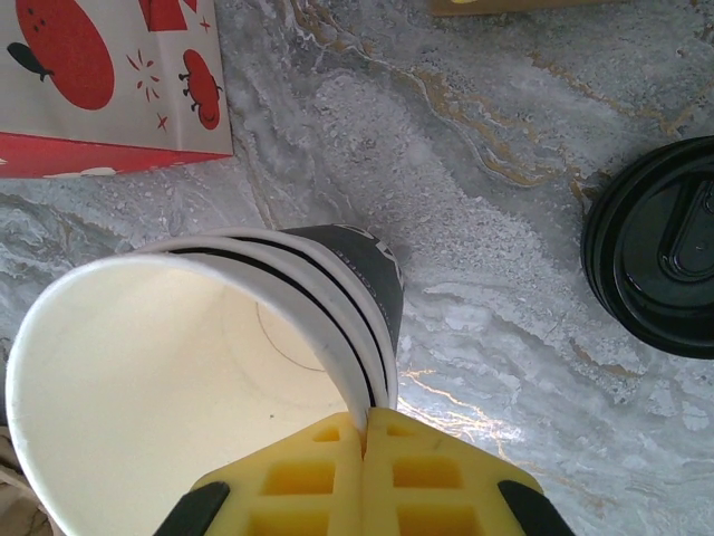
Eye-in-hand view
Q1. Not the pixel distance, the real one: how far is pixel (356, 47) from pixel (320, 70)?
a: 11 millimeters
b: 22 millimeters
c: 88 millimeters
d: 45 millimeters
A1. b

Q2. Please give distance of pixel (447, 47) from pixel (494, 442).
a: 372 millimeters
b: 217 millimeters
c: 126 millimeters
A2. b

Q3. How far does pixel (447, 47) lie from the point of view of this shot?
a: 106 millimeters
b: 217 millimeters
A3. b

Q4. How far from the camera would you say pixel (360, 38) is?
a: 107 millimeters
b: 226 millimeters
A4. b

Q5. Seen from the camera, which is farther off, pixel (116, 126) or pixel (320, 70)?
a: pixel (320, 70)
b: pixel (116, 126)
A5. a

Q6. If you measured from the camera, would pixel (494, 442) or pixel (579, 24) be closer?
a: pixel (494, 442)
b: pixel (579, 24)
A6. b

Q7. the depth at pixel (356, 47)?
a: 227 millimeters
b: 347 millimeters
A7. a

